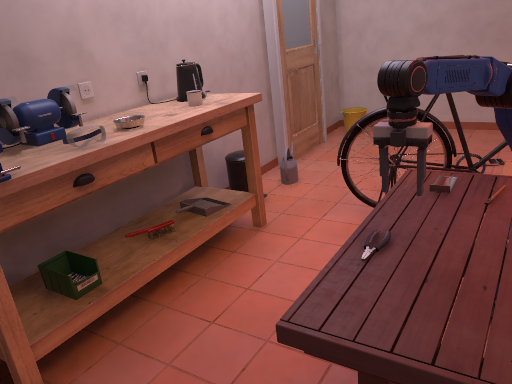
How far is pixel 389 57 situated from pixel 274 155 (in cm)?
184.3

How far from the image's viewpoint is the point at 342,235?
2709 mm

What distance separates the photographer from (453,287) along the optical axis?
90.1 cm

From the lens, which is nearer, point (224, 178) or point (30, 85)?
point (30, 85)

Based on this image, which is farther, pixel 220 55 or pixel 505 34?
pixel 505 34

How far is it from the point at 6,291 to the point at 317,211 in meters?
2.04

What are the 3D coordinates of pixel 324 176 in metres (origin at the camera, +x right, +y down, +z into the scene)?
(0.587, -0.133, 3.750)

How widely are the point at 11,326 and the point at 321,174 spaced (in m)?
2.74

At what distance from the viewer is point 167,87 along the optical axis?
9.446ft

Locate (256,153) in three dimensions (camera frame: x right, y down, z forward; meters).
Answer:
(0.003, -0.245, 2.785)

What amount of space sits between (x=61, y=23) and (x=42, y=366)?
5.379ft

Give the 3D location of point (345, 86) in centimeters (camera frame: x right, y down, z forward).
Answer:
(106.1, -125.0, 518.9)

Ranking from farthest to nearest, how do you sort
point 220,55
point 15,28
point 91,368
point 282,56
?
point 282,56 → point 220,55 → point 15,28 → point 91,368

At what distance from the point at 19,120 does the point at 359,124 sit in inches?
73.32

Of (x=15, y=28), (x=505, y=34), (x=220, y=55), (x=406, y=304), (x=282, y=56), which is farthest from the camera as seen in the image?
(x=505, y=34)

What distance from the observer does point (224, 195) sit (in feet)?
9.48

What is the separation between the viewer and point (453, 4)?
4.30 meters

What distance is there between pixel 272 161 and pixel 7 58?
97.36 inches

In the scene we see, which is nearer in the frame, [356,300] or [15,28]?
[356,300]

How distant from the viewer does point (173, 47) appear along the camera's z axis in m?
2.89

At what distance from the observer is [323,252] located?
253.8cm

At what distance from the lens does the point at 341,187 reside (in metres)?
3.47

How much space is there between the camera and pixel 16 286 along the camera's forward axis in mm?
2064
